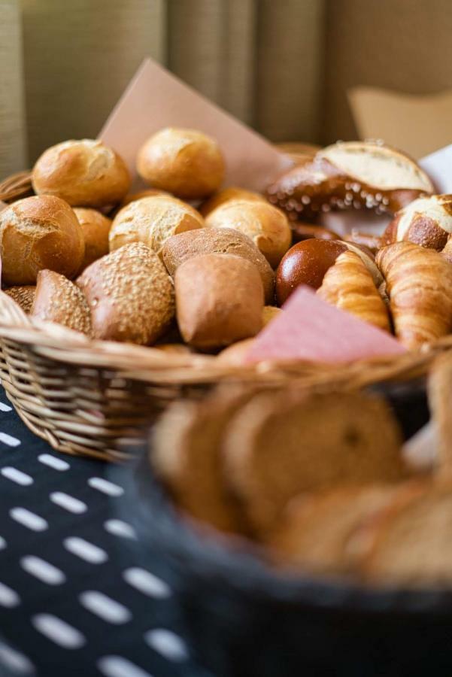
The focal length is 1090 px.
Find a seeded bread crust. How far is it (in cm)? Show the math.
Position in the image: (128, 295)
Opposite edges: (116, 250), (142, 344)
Size in the image = √((142 - 116)² + (344 - 250)²) = 98 px
True size ≈ 7.7 cm
Distance from the camera = focal length × true size / size in the image = 1090 × 7.7 / 98 = 85.6 cm
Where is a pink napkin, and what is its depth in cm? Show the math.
Position in the image: (320, 333)
Opposite edges: (263, 330), (404, 348)
Size in the image = √((404 - 263)² + (348 - 330)²) = 142 px
True size ≈ 9.6 cm
Distance from the camera = focal length × true size / size in the image = 1090 × 9.6 / 142 = 73.7 cm
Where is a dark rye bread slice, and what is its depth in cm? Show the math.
Position in the image: (307, 448)
Opposite edges: (227, 469), (397, 426)
Size in the image = √((397 - 227)² + (469 - 426)²) = 175 px
True size ≈ 10.0 cm
Distance from the camera = focal length × true size / size in the image = 1090 × 10.0 / 175 = 62.3 cm
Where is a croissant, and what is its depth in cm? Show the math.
Position in the image: (354, 290)
Opposite edges: (333, 265), (388, 331)
Size in the image = √((388 - 333)² + (331 - 265)²) = 86 px
True size ≈ 6.8 cm
Distance from the camera = focal length × true size / size in the image = 1090 × 6.8 / 86 = 86.2 cm
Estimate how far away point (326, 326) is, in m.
0.74
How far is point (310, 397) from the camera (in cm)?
62.8
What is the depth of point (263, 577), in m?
0.55
